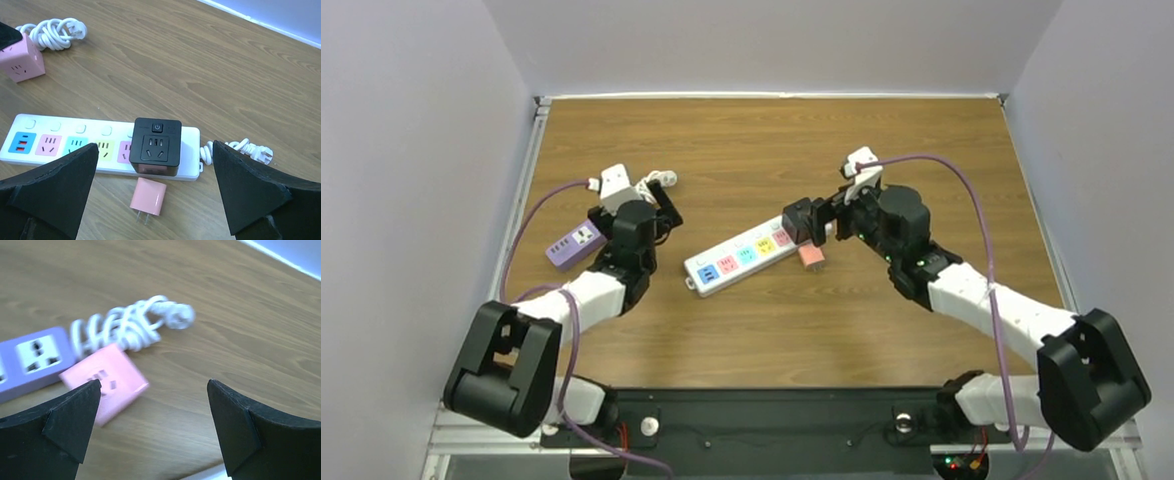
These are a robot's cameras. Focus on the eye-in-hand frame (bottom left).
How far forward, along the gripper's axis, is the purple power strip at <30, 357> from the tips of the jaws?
4.3 cm.
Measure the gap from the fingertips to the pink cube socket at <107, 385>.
5.2 cm.
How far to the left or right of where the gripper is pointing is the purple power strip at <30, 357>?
Left by 12.3 cm.
